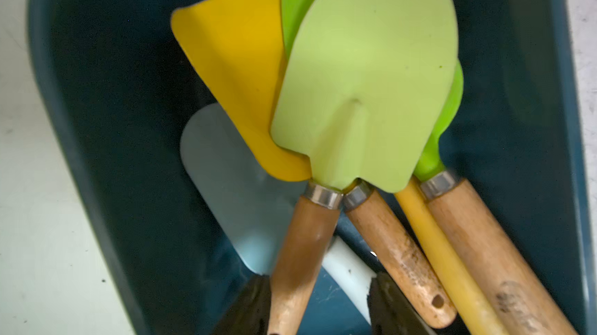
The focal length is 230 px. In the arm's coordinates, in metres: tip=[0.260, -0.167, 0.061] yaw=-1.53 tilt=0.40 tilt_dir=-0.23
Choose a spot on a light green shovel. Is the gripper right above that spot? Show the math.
Light green shovel: at (366, 75)
Going straight down, the gripper lands at: (318, 275)
Offset right in the image ≈ 0.022 m
Offset up in the image ≈ 0.083 m
Image right, in the arm's axes = (cos(yaw), sin(yaw)) = (cos(-1.53), sin(-1.53)) = (0.041, -0.999)
Image up, in the arm's axes = (-sin(yaw), cos(yaw)) = (0.999, 0.041)
Move = offset right * image right + offset up * image up = 0.022 * (0.041, -0.999) + 0.083 * (0.999, 0.041) = (0.084, -0.019) m
New position = tip + move = (0.260, -0.167) + (0.084, -0.019) = (0.344, -0.186) m
Distance to move = sqrt(0.084^2 + (-0.019)^2) = 0.086 m
Lined up (within 0.02 m)? 0.086 >= 0.02, so no
